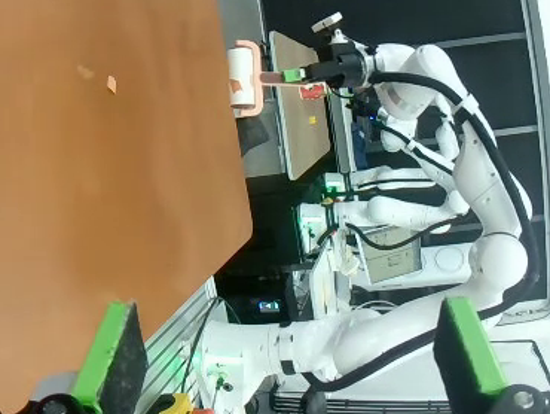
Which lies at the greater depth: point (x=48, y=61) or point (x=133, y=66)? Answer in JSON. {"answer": "point (x=133, y=66)"}
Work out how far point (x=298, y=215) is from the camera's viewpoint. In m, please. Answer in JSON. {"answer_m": 2.08}
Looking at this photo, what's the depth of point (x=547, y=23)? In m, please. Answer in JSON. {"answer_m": 3.25}
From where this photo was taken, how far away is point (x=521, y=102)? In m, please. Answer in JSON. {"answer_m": 3.53}
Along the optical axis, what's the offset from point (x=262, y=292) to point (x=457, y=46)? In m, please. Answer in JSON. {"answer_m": 0.77}
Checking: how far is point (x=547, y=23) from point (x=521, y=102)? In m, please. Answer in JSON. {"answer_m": 0.60}
